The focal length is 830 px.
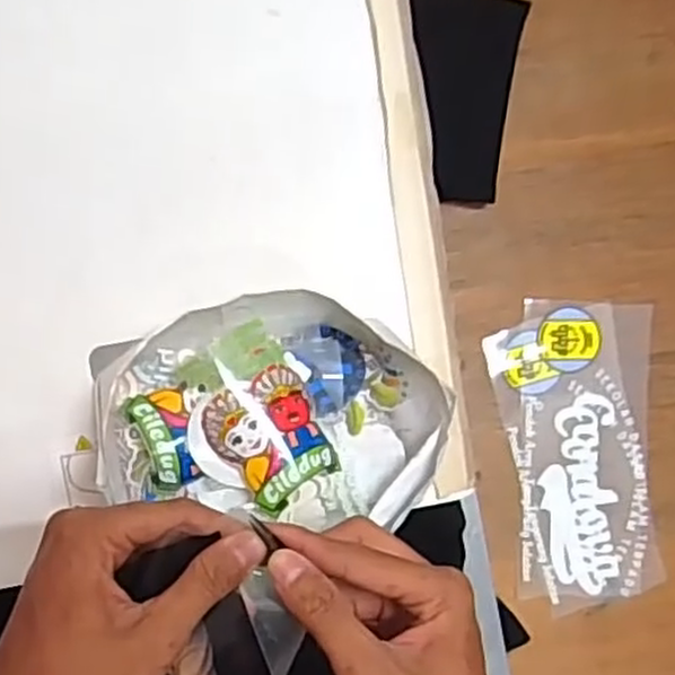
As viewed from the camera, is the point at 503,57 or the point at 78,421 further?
the point at 503,57

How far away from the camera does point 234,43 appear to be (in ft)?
1.733

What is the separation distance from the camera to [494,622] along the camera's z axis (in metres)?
0.682

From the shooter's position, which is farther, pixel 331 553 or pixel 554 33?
pixel 554 33

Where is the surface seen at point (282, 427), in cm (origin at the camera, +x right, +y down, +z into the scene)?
(-3.2, 5.3, 47.7)

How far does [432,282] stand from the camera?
543mm

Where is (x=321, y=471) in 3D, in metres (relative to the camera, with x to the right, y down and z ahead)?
(-0.010, 0.081, 0.487)

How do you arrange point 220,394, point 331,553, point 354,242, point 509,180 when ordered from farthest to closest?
point 509,180, point 354,242, point 220,394, point 331,553

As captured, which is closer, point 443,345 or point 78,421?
point 78,421

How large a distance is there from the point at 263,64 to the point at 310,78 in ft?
0.095

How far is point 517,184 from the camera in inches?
29.05

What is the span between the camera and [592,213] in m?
0.745

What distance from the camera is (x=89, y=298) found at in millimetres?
498

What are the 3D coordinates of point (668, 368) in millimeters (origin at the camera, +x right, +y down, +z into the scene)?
(280, 34, 754)

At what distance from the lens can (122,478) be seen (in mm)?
477

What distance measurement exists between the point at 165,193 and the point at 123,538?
0.242 m

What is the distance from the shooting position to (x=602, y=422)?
2.403ft

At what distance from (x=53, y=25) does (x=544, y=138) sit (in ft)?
1.323

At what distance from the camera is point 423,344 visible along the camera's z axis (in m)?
0.535

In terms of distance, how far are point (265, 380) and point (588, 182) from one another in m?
0.387

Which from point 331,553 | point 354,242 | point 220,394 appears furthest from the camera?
point 354,242

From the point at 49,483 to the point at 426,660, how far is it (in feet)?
0.861

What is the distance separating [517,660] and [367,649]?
0.418 m
